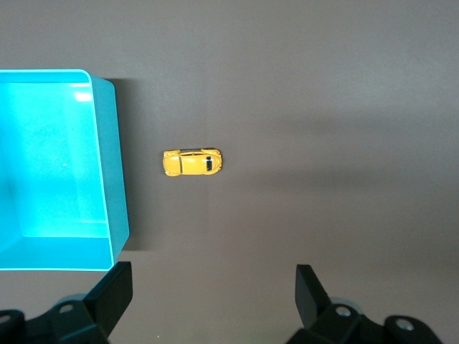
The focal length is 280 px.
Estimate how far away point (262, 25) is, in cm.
45.7
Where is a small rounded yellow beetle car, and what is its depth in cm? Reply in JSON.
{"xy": [192, 163], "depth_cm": 48.3}
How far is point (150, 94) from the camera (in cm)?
48.8
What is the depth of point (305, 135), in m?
0.503
